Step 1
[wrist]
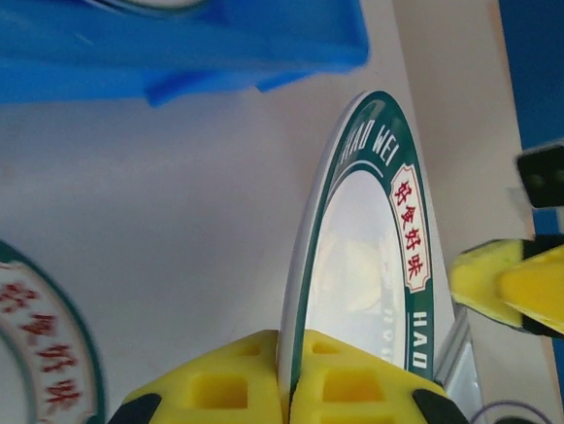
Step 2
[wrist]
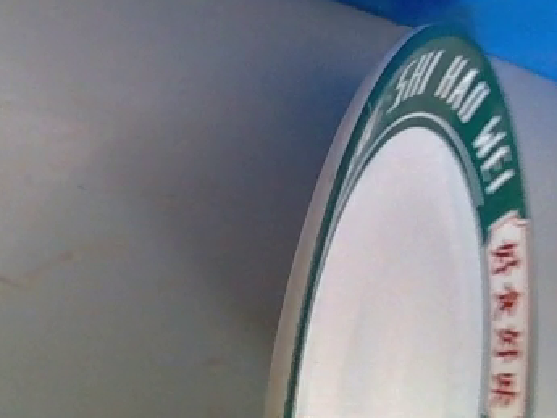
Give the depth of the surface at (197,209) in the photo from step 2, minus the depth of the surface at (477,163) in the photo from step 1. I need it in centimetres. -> -48.3
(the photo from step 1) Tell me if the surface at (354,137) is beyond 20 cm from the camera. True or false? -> False.
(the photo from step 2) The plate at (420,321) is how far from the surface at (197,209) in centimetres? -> 8.2
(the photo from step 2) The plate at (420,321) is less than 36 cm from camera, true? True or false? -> True.
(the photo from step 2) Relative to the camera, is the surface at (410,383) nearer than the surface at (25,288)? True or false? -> False.
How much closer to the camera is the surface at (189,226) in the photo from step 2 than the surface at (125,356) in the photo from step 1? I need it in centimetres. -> 5.0
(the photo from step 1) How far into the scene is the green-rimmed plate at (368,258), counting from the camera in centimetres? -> 17.1
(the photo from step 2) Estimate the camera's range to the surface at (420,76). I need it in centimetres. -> 14.4
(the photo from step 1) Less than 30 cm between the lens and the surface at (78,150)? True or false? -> True.
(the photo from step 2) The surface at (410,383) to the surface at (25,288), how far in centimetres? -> 11.5
